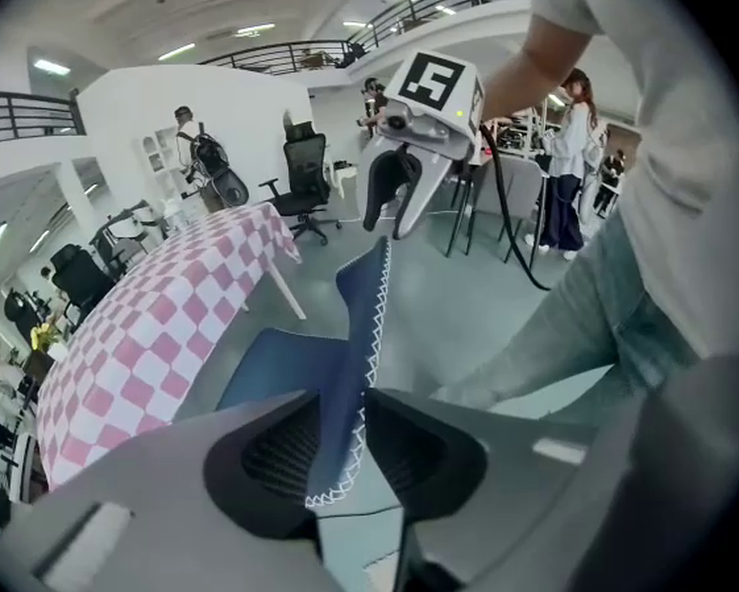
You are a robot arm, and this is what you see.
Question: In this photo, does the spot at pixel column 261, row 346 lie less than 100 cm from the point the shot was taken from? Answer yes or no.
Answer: yes

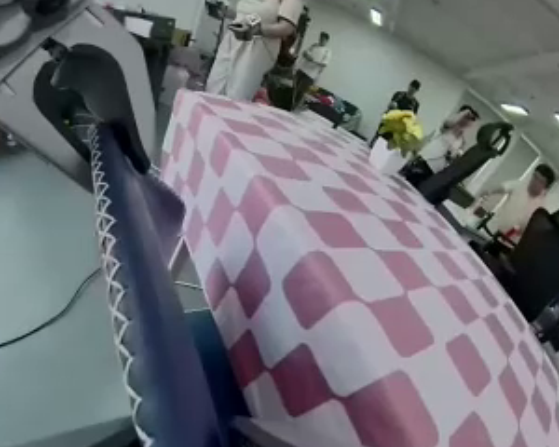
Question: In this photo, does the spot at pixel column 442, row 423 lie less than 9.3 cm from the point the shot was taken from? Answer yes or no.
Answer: no

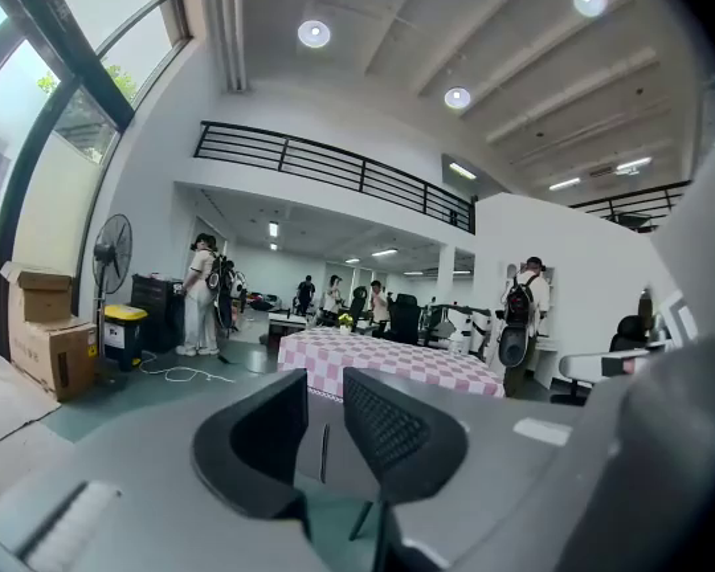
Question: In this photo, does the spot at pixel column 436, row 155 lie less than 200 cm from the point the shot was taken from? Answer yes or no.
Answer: no

